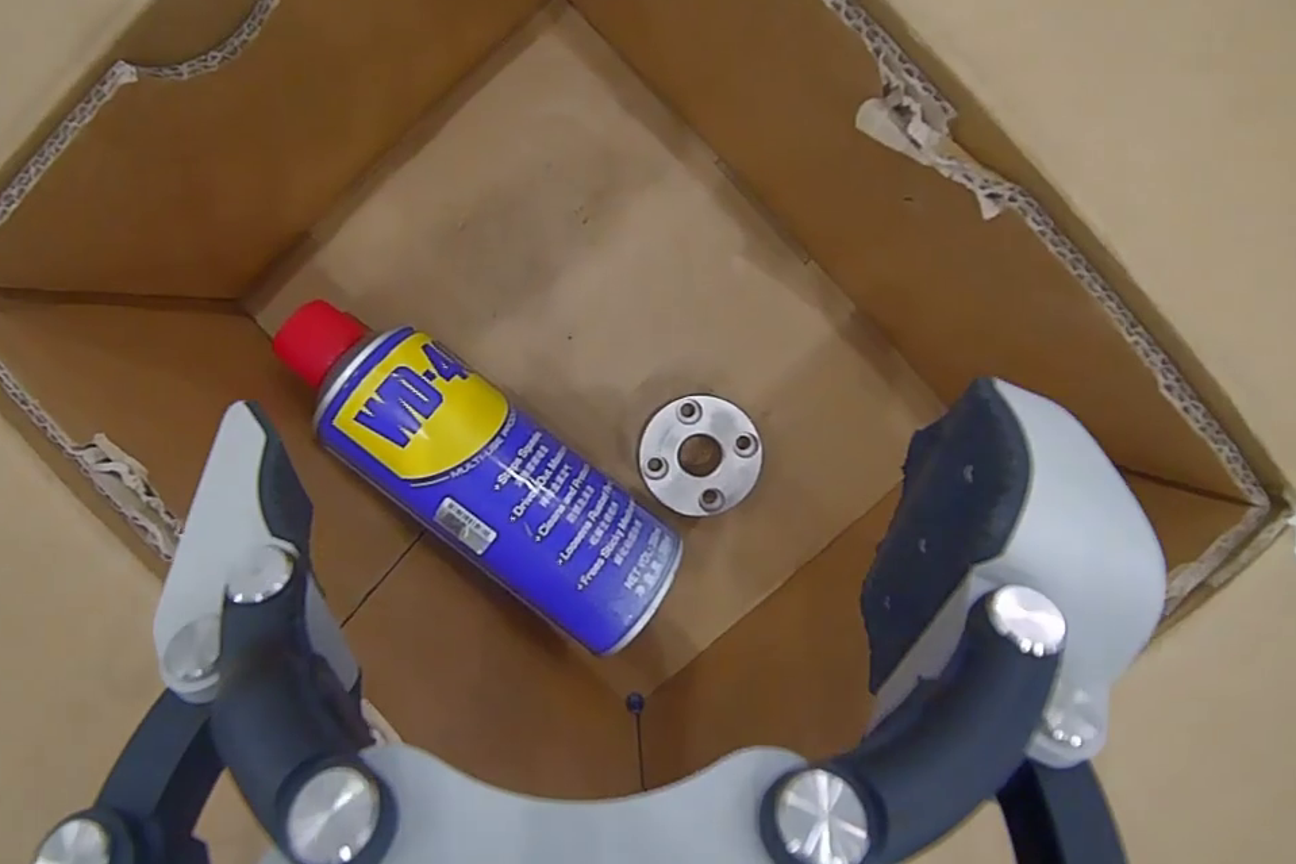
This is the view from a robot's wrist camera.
> How much jaw opening does the spray can require?
6.0cm
